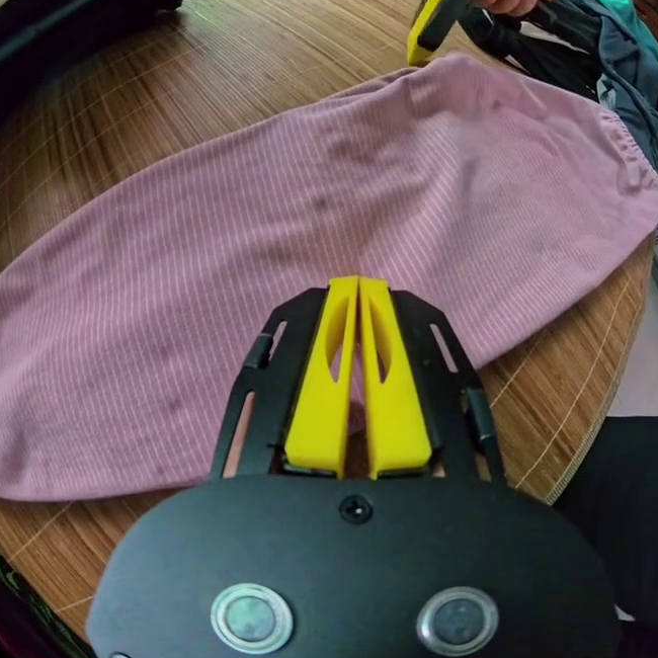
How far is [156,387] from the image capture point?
179 millimetres

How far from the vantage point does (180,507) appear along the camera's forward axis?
0.169 ft

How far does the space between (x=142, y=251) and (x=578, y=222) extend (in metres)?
0.448

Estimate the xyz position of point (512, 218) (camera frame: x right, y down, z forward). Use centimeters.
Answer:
(17.9, -10.5, 22.7)

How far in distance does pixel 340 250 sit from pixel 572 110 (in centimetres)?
46.5

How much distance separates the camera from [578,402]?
22.6 centimetres

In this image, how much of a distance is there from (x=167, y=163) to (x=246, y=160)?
2.78 inches

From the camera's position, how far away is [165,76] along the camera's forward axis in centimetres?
23.2

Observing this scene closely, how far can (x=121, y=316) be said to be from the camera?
0.594ft

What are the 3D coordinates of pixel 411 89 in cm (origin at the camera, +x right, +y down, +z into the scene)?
(8.2, -24.7, 22.0)

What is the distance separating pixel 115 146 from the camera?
21.5 centimetres

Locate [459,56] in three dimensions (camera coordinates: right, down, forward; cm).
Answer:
(15.2, -32.5, 21.7)

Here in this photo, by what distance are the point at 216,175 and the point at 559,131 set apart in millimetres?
460

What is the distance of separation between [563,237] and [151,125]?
46.8 centimetres

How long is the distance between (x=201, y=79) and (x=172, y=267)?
0.251 meters

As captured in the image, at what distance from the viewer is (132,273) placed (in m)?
0.187

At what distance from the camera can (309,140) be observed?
8.27 inches

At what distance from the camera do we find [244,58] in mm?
245
